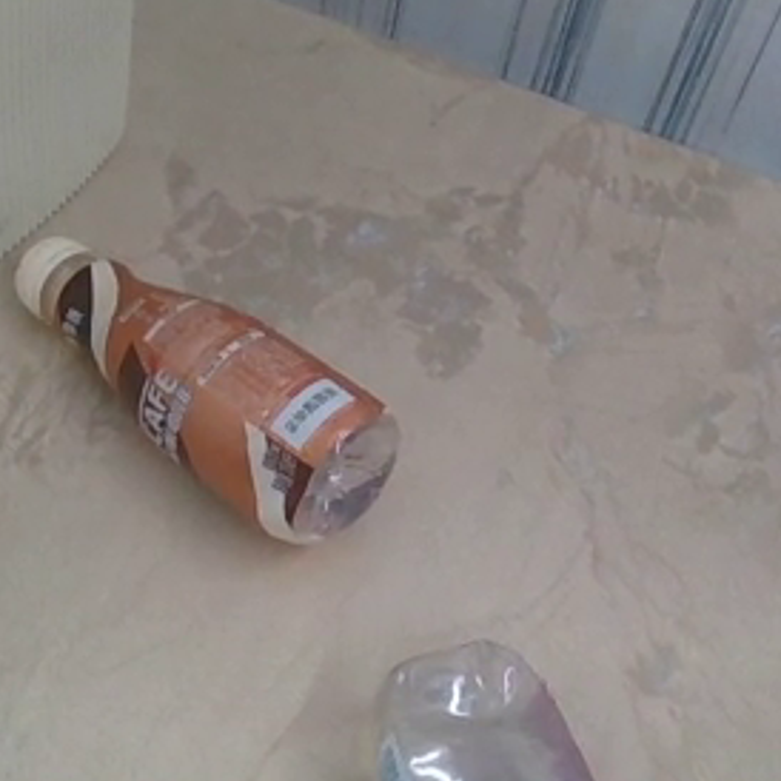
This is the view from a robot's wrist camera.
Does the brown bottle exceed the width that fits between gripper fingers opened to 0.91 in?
yes
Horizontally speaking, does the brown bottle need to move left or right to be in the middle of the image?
right
